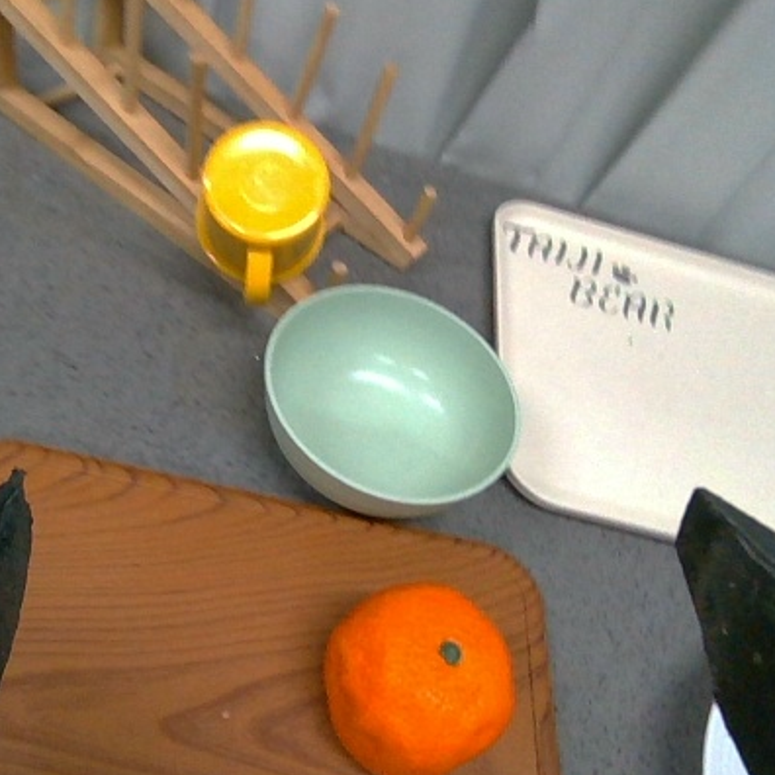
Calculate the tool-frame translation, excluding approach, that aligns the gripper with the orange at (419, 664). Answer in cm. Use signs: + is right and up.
4.3, -17.2
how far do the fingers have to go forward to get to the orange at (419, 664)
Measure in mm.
117
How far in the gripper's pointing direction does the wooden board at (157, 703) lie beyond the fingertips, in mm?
133
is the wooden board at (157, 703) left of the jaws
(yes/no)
Yes
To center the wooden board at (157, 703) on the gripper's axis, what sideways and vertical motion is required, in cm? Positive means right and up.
-6.0, -21.4
